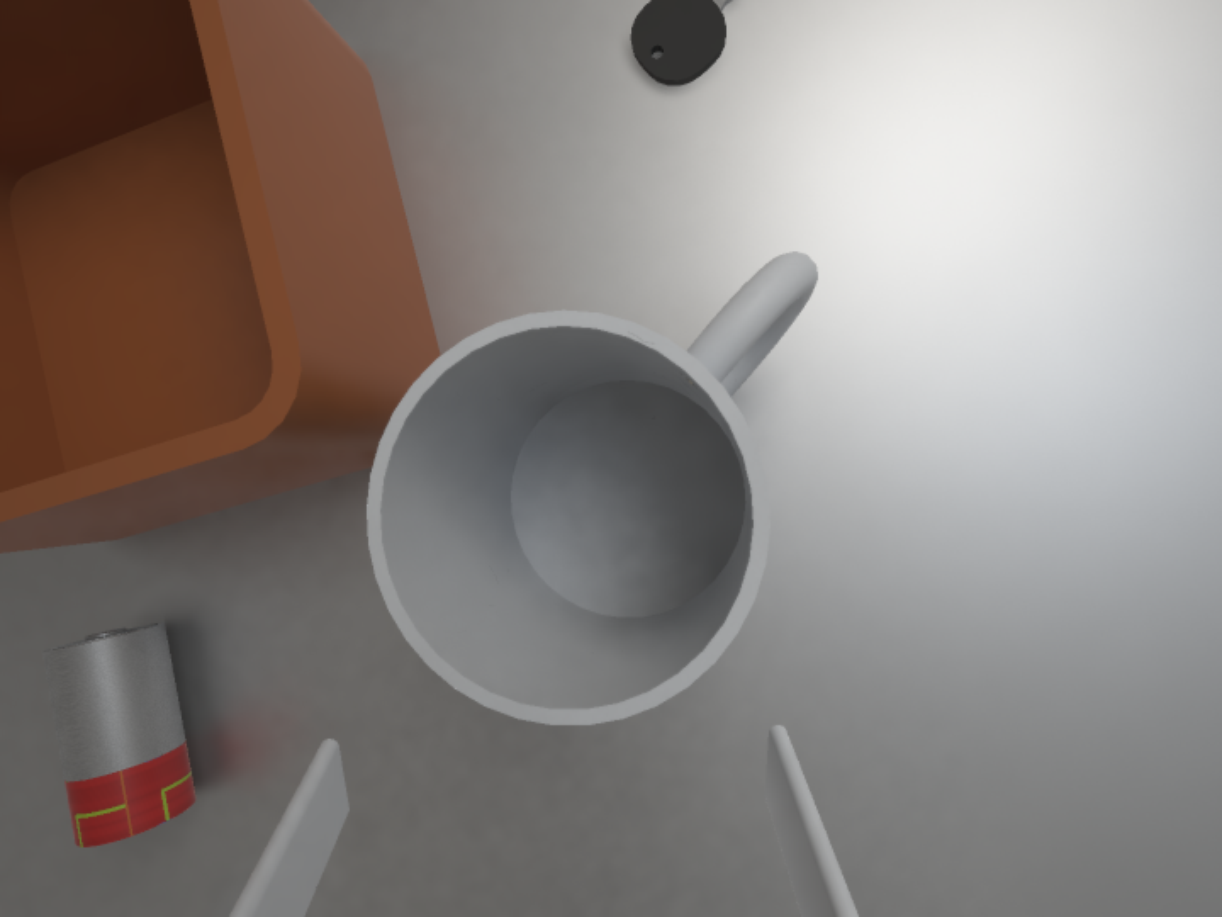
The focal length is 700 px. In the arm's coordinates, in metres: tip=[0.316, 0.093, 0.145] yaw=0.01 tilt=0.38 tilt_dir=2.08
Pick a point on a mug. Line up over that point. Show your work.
Mug: at (579, 505)
Spot straight below the gripper: (616, 666)
Error right in the picture: about -0.010 m
Error up in the picture: about 0.050 m
Picture right, in the arm's axes = (cos(yaw), sin(yaw)) = (cos(0.01), sin(0.01)) = (1.000, 0.010)
Picture up, in the arm's axes = (-sin(yaw), cos(yaw)) = (-0.010, 1.000)
Move = error right * picture right + error up * picture up = -0.010 * (1.000, 0.010) + 0.050 * (-0.010, 1.000) = (-0.011, 0.050) m
Target = tip + move = (0.316, 0.093) + (-0.011, 0.050) = (0.305, 0.143) m
Length of the move = sqrt((-0.011)^2 + 0.050^2) = 0.051 m
Lined up to begin with (within 0.02 m)? 0.051 >= 0.02, so no
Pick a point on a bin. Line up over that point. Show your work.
Bin: at (172, 270)
Spot straight below the gripper: (616, 666)
Error right in the picture: about -0.154 m
Error up in the picture: about 0.135 m
Picture right, in the arm's axes = (cos(yaw), sin(yaw)) = (cos(0.01), sin(0.01)) = (1.000, 0.010)
Picture up, in the arm's axes = (-sin(yaw), cos(yaw)) = (-0.010, 1.000)
Move = error right * picture right + error up * picture up = -0.154 * (1.000, 0.010) + 0.135 * (-0.010, 1.000) = (-0.155, 0.133) m
Target = tip + move = (0.316, 0.093) + (-0.155, 0.133) = (0.161, 0.226) m
Length of the move = sqrt((-0.155)^2 + 0.133^2) = 0.204 m
Lined up to begin with (within 0.02 m)? 0.204 >= 0.02, so no
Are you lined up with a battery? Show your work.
Battery: at (119, 732)
Spot straight below the gripper: (616, 666)
Error right in the picture: about -0.152 m
Error up in the picture: about -0.015 m
Picture right, in the arm's axes = (cos(yaw), sin(yaw)) = (cos(0.01), sin(0.01)) = (1.000, 0.010)
Picture up, in the arm's axes = (-sin(yaw), cos(yaw)) = (-0.010, 1.000)
Move = error right * picture right + error up * picture up = -0.152 * (1.000, 0.010) + (-0.015) * (-0.010, 1.000) = (-0.152, -0.017) m
Target = tip + move = (0.316, 0.093) + (-0.152, -0.017) = (0.164, 0.076) m
Length of the move = sqrt((-0.152)^2 + (-0.017)^2) = 0.153 m
Lined up (within 0.02 m)? 0.153 >= 0.02, so no
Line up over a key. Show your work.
Key: at (679, 38)
Spot straight below the gripper: (616, 666)
Error right in the picture: about 0.025 m
Error up in the picture: about 0.193 m
Picture right, in the arm's axes = (cos(yaw), sin(yaw)) = (cos(0.01), sin(0.01)) = (1.000, 0.010)
Picture up, in the arm's axes = (-sin(yaw), cos(yaw)) = (-0.010, 1.000)
Move = error right * picture right + error up * picture up = 0.025 * (1.000, 0.010) + 0.193 * (-0.010, 1.000) = (0.023, 0.193) m
Target = tip + move = (0.316, 0.093) + (0.023, 0.193) = (0.339, 0.286) m
Length of the move = sqrt(0.023^2 + 0.193^2) = 0.194 m
Lined up to begin with (within 0.02 m)? 0.194 >= 0.02, so no
